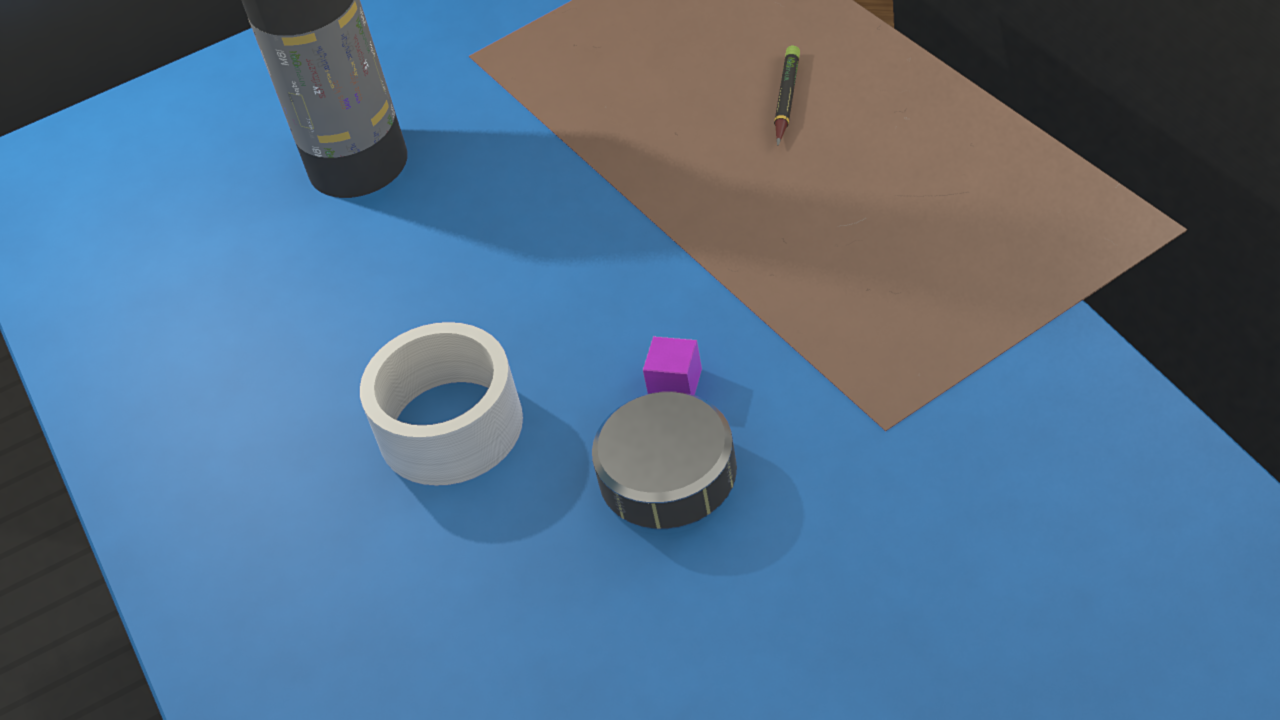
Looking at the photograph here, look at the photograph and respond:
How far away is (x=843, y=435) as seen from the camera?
110.1cm

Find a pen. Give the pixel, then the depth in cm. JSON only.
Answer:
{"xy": [786, 91], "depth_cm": 130.4}

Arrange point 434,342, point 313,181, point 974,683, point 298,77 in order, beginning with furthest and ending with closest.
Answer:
point 313,181, point 298,77, point 434,342, point 974,683

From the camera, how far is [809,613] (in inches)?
40.11

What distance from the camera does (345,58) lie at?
1.228 m

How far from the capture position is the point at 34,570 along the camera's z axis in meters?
1.982

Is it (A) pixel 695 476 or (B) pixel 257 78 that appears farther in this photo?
(B) pixel 257 78

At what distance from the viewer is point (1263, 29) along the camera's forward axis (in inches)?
51.69

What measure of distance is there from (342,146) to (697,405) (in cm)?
35.8

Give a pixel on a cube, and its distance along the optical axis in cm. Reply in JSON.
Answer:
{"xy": [672, 365], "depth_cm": 112.0}

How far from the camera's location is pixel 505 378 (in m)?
1.106

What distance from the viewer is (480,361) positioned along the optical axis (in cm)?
114.9

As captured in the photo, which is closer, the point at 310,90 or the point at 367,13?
the point at 310,90

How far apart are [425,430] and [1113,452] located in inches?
16.21

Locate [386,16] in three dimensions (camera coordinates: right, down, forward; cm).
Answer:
(-20.5, -27.8, 145.3)

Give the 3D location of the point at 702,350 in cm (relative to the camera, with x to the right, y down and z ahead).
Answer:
(4.1, -0.6, 116.3)

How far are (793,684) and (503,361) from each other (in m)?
0.277

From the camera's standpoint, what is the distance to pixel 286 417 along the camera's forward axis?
117.6 cm

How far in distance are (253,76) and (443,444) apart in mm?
473
